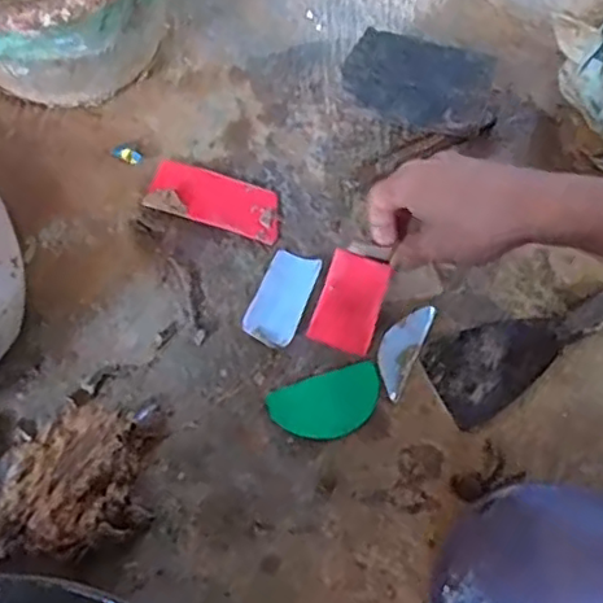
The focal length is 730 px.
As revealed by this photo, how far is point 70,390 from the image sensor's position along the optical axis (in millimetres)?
524

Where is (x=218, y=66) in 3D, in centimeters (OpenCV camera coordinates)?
(-7.4, -21.0, 64.3)

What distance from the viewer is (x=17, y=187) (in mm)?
584

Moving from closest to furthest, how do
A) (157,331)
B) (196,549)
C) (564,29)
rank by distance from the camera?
(196,549)
(157,331)
(564,29)

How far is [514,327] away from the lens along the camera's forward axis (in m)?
0.57

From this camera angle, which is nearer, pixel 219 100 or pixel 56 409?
pixel 56 409

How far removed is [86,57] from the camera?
54.6cm

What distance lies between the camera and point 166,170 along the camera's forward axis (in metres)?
0.60

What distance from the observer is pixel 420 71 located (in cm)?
58.1

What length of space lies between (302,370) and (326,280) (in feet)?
0.23

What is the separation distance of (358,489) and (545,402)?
154mm

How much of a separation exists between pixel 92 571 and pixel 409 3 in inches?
21.80

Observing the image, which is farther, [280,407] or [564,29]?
[564,29]

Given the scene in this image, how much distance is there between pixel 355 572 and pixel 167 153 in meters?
0.35

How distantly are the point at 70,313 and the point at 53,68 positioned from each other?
0.613ft

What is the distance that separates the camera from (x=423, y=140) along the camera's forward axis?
0.62m

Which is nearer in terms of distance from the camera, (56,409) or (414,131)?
(56,409)

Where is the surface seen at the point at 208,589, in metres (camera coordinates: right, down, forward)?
(-0.061, 0.186, 0.489)

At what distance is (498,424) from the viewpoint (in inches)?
21.41

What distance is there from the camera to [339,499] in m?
0.52

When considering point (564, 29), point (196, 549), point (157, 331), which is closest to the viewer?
point (196, 549)

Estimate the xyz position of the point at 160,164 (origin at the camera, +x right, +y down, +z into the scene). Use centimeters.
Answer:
(-11.7, -11.4, 59.9)

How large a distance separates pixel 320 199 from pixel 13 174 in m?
0.25
